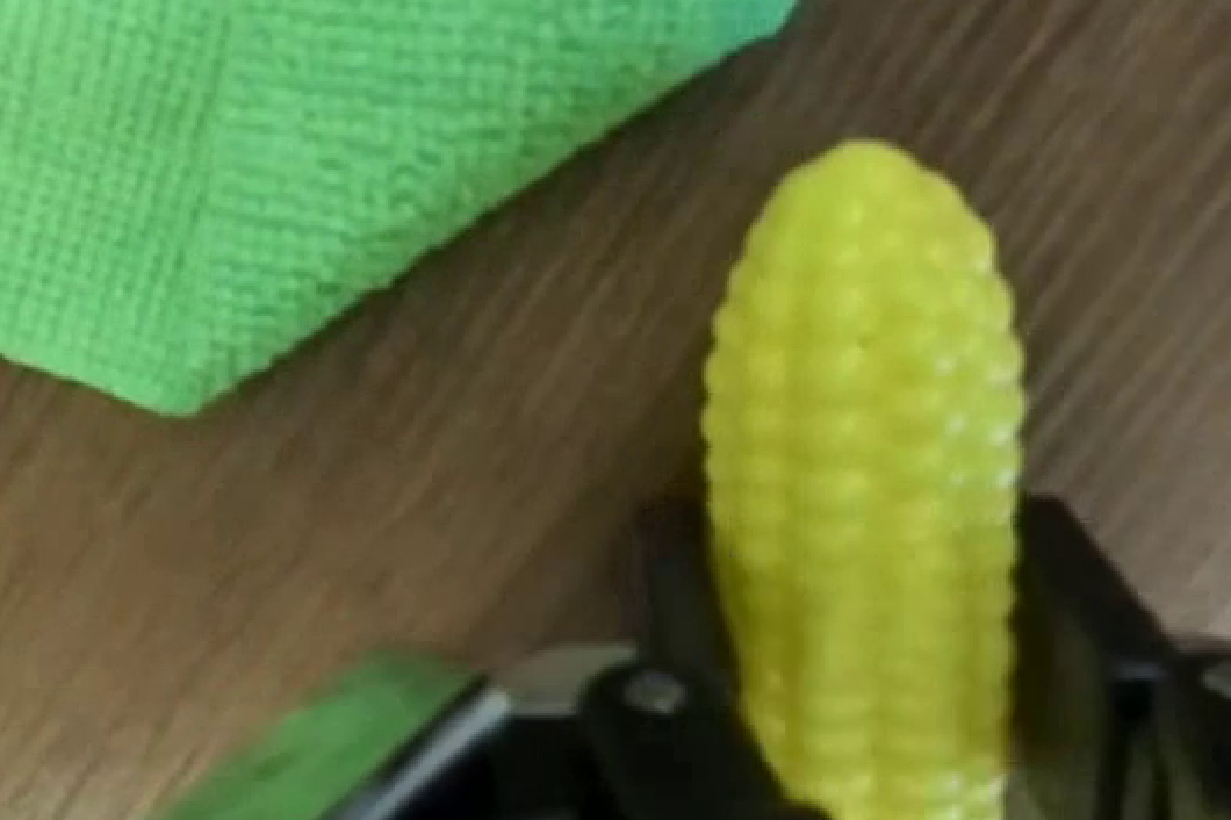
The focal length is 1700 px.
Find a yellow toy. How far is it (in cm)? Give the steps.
Location: (865, 372)
Edges: (715, 555), (1014, 569)
Size in the image = √((1014 − 715)² + (569 − 555)²) = 299 px
True size ≈ 2.7 cm
Depth = focal length × true size / size in the image = 1700 × 2.7 / 299 = 15.4 cm
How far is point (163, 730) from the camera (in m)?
0.183
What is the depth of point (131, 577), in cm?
17.7
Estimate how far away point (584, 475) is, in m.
0.175
